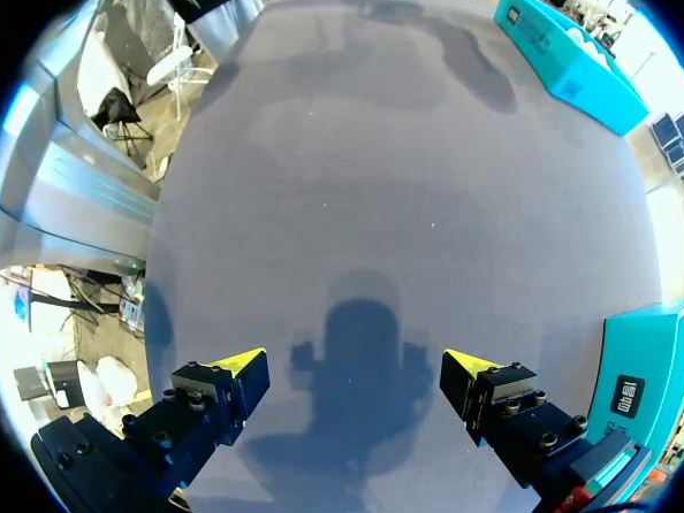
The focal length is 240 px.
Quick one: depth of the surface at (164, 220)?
26.4 cm
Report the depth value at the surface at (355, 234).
23.3 cm
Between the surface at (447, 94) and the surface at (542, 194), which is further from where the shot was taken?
the surface at (447, 94)
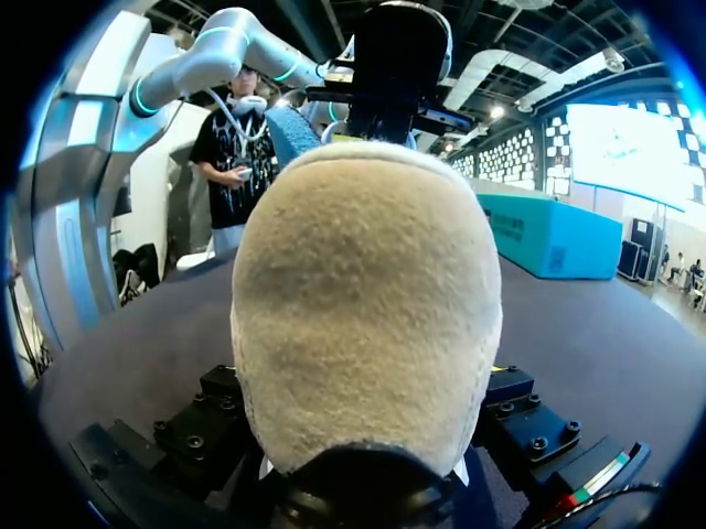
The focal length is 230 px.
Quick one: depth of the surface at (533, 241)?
35.3 cm
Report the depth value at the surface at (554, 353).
15.1 cm
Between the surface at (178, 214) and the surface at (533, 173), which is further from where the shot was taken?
the surface at (533, 173)
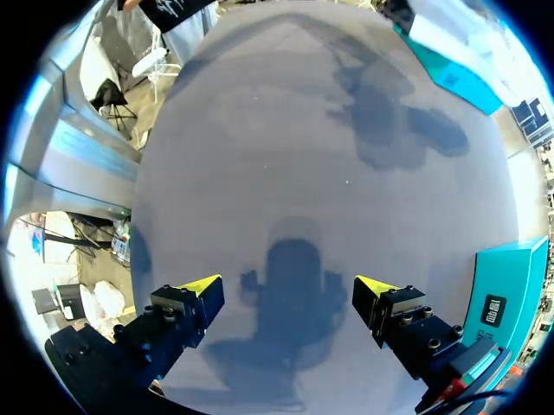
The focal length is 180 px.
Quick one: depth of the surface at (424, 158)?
22.9 cm
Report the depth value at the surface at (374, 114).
24.4 cm
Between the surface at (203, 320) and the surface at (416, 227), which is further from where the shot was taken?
the surface at (416, 227)
